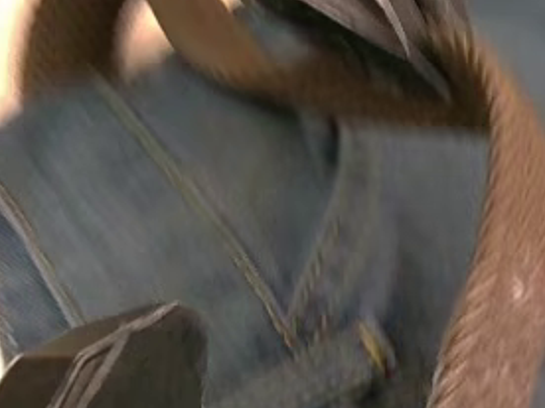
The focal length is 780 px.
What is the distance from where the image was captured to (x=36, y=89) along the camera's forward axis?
23.5cm

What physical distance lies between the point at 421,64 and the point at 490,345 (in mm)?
58

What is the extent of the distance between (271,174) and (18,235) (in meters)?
0.067

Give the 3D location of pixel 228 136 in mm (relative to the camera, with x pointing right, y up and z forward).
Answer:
(-11, 18, 219)

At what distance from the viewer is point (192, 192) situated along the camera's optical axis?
0.691ft

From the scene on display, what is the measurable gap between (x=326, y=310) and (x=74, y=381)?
120mm

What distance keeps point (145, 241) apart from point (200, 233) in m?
0.014

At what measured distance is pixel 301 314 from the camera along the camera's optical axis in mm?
188

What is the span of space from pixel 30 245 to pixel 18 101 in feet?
0.163

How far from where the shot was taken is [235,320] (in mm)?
191

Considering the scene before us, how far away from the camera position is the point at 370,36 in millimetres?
130

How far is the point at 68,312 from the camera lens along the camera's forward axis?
0.654 ft

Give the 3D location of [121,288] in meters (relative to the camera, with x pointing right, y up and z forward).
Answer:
(-0.037, -0.021, 0.199)

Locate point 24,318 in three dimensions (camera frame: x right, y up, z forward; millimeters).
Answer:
(-64, -30, 211)

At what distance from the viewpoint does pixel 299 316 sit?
188 millimetres

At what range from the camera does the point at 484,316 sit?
93 millimetres

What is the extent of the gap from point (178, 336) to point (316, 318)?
0.325ft

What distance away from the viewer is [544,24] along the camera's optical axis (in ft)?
0.794
